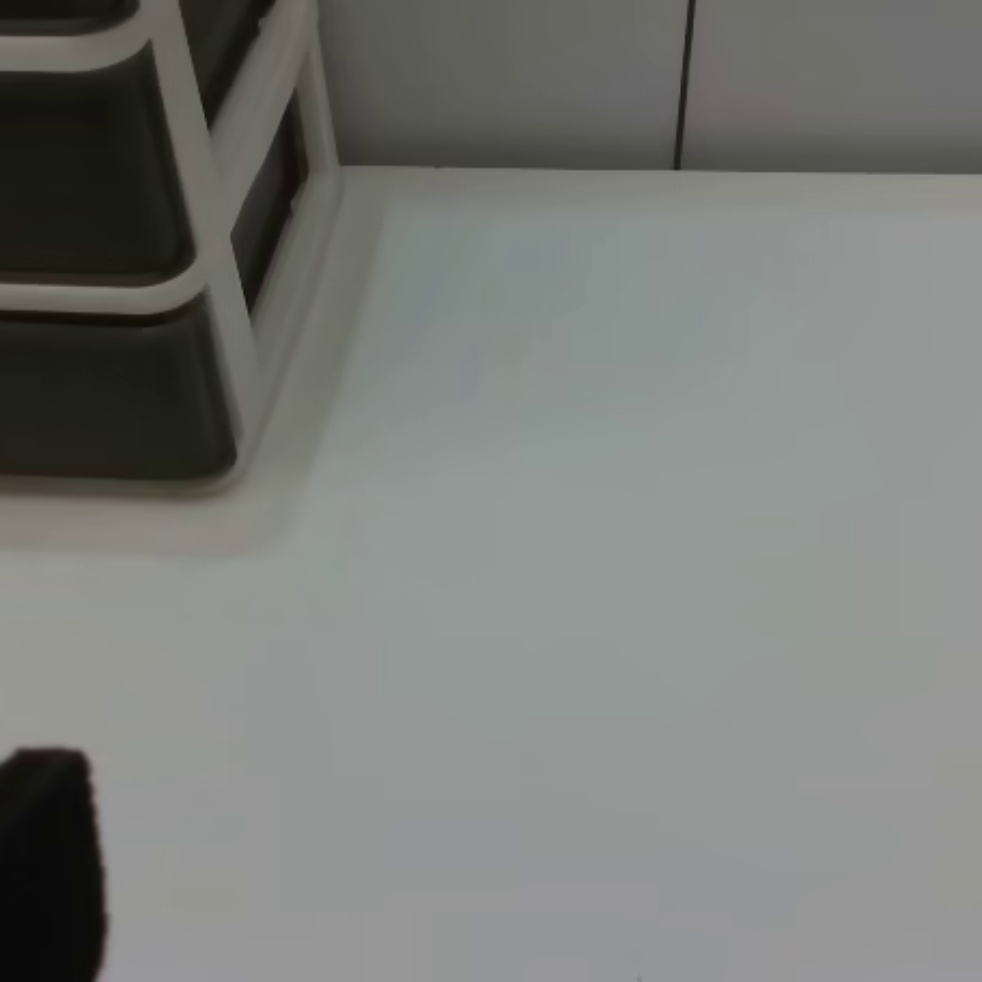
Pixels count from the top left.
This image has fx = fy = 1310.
### Right or left: which way to slide the gripper toward the bottom drawer at column 29, row 390? Format: JSON
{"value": "left"}

### Camera-to-bottom drawer at column 29, row 390 range? Use centimeters. Format: JSON
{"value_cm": 45.3}

